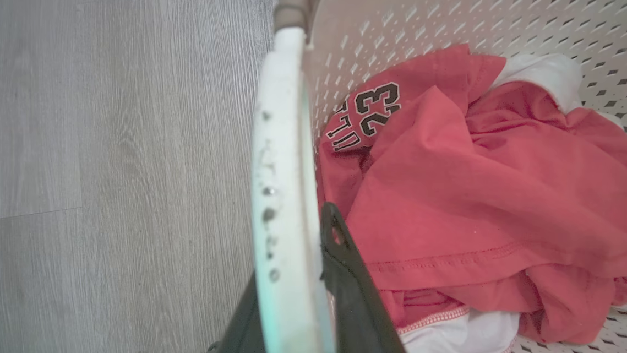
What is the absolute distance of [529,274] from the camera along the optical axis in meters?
0.154

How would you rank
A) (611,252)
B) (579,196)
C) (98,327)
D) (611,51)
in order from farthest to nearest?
(98,327) → (611,51) → (579,196) → (611,252)

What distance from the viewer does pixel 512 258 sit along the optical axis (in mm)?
144

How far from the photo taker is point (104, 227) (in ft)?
1.210

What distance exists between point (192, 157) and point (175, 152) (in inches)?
0.99

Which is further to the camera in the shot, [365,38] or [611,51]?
[611,51]

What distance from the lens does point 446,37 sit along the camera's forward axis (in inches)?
6.66

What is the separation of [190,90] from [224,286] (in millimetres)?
283

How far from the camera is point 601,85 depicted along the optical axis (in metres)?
0.198

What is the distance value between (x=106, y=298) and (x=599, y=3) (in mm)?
577

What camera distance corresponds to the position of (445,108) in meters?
0.143

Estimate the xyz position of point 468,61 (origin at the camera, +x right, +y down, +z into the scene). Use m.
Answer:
(0.100, -0.075, 0.170)

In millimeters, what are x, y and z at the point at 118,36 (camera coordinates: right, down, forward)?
(-295, -211, 398)

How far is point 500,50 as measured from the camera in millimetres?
185

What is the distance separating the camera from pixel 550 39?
0.179 m

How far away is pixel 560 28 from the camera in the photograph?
0.172 m

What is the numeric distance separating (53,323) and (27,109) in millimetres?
309

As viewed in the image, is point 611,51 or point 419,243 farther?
point 611,51

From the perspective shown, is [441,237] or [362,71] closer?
[441,237]

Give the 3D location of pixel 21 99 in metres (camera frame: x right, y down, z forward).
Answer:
(-0.434, -0.114, 0.384)

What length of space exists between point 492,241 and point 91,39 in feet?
1.831

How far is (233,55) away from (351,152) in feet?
0.992

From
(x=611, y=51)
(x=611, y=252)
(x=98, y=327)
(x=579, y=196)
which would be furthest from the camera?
(x=98, y=327)
